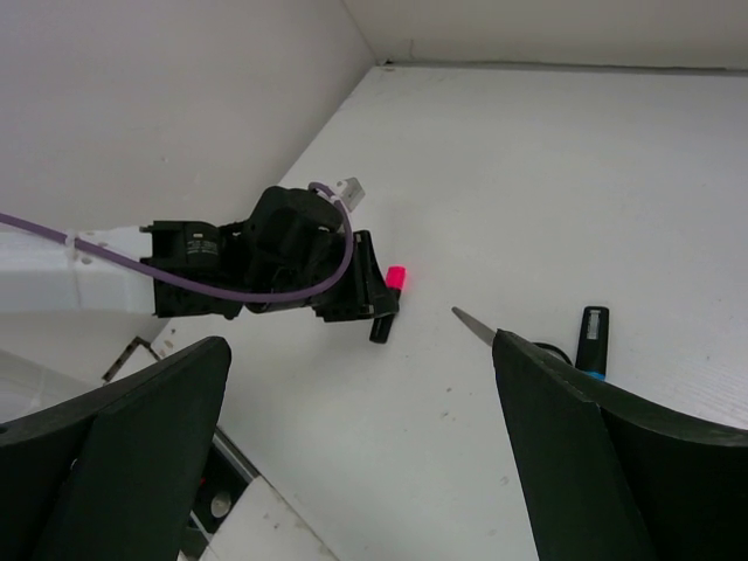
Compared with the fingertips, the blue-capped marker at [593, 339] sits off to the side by 0.216 m right.
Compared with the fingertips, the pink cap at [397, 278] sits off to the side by 0.035 m right.
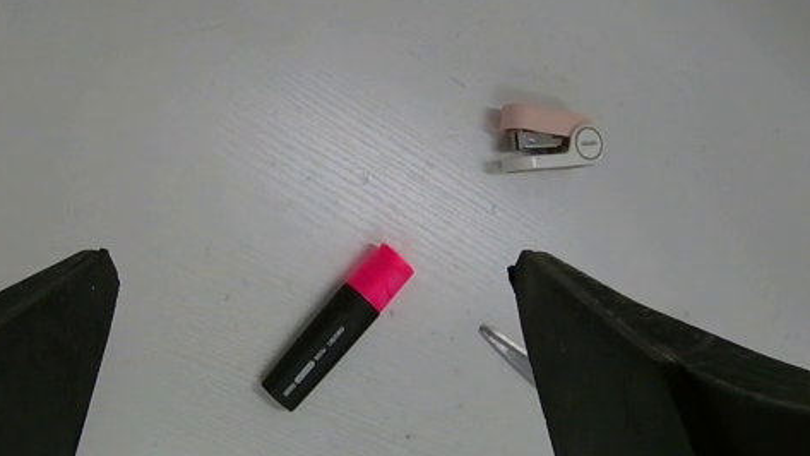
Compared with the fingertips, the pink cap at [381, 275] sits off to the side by 0.029 m right.
